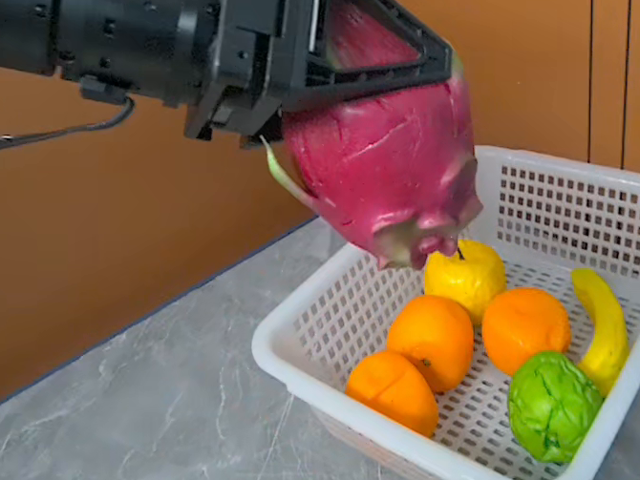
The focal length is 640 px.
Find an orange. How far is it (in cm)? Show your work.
Position in the image: (433, 328)
Edges: (404, 309), (469, 366)
Span in pixels = sqrt((469 - 404)^2 + (366 - 309)^2) = 86 px
Actual span: about 7.0 cm
Depth = focal length * actual span / span in pixels = 640 * 7.0 / 86 = 52.1 cm
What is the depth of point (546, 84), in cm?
68.2
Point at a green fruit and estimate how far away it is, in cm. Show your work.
Position in the image: (553, 400)
Edges: (525, 449), (572, 364)
Span in pixels = sqrt((572 - 525)^2 + (449 - 364)^2) = 97 px
Actual span: about 6.7 cm
Depth = focal length * actual span / span in pixels = 640 * 6.7 / 97 = 44.2 cm
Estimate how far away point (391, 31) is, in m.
0.285
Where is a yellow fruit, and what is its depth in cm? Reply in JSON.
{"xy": [471, 277], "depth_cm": 58.5}
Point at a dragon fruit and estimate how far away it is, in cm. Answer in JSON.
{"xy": [381, 154], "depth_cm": 31.3}
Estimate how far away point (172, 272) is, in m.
0.776
